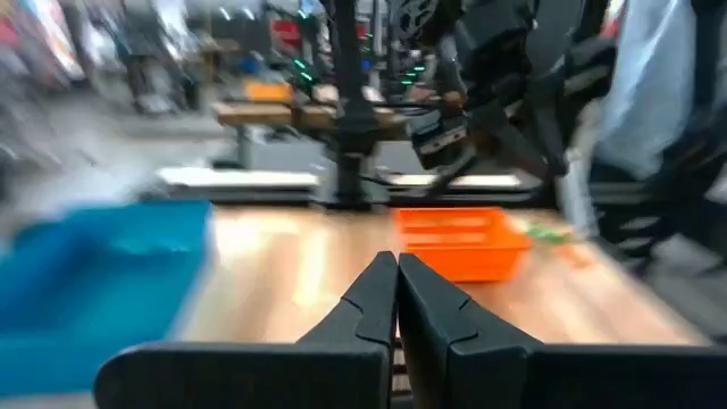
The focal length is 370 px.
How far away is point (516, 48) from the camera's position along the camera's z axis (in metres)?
0.304

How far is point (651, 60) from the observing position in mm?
2081

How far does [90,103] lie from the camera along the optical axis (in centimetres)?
489.6

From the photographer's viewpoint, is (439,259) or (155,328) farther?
(439,259)

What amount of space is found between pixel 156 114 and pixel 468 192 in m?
5.467

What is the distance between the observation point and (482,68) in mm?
314

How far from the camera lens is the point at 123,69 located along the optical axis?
4802 mm

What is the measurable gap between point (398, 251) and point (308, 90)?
139.5cm

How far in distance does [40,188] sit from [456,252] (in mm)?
3658

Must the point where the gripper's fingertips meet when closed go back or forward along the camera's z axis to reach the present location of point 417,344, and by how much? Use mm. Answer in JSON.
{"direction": "back", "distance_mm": 29}

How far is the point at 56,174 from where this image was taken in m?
3.205

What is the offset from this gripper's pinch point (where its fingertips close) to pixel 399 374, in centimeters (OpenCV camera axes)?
(1.7, 11.8, 19.2)

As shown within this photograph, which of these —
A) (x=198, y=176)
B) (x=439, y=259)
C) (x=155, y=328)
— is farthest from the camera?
(x=198, y=176)

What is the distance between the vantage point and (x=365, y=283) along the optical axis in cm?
8.2

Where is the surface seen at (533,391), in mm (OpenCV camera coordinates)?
(17, 19, 38)

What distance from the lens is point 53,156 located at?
11.585 feet

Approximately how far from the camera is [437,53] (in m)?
0.386

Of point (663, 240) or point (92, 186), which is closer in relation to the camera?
point (663, 240)

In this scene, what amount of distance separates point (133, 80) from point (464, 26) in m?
5.771

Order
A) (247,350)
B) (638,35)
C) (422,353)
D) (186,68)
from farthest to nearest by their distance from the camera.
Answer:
(186,68)
(638,35)
(422,353)
(247,350)

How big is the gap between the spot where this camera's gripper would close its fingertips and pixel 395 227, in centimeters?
48.3

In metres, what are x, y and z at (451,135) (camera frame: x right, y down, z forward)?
(0.080, -0.067, 0.342)

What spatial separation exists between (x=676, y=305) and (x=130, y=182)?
349.1 centimetres

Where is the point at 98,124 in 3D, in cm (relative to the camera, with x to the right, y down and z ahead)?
(-337.7, -104.9, 459.4)

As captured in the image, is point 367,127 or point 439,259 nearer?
point 439,259

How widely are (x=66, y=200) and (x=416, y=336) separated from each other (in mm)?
3435

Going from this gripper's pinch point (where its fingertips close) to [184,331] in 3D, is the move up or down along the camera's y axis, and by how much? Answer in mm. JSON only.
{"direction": "down", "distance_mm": 108}
